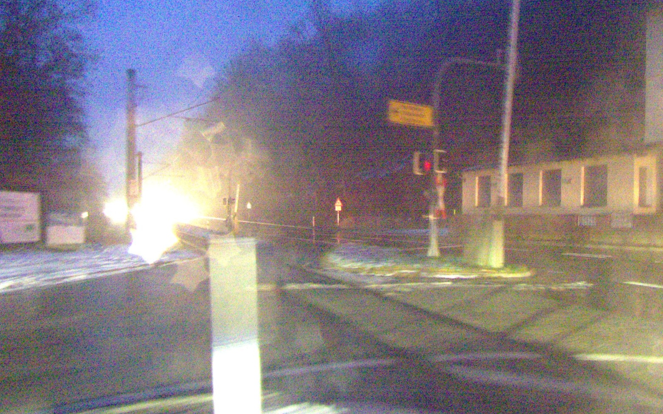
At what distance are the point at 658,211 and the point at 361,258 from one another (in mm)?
12795

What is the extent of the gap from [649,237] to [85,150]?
61620 millimetres

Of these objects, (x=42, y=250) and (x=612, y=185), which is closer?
(x=42, y=250)

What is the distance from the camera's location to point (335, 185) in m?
47.2

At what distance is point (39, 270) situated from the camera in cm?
946

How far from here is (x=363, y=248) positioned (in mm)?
13960

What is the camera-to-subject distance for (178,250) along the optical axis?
14.8 metres

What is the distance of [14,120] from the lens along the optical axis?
18.8m

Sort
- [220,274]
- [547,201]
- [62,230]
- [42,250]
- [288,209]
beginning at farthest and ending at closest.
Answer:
[288,209], [547,201], [62,230], [42,250], [220,274]

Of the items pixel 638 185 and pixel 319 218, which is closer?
pixel 638 185

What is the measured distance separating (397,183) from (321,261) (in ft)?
112

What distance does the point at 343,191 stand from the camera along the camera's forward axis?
4639cm

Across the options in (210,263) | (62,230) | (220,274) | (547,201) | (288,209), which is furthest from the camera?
(288,209)

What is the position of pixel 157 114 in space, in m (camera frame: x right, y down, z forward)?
(-7.67, -3.94, 18.69)

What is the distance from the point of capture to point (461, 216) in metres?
25.1

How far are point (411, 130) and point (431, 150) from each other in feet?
2.74

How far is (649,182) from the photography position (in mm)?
18224

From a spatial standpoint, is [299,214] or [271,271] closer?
[271,271]

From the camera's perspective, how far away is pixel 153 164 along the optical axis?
60.2 ft

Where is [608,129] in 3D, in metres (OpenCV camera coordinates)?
(24.93, -6.71, 36.71)

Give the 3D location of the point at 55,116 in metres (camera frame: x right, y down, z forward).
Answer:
(-15.34, -4.82, 23.69)

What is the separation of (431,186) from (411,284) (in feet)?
15.0

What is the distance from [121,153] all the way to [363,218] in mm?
27920
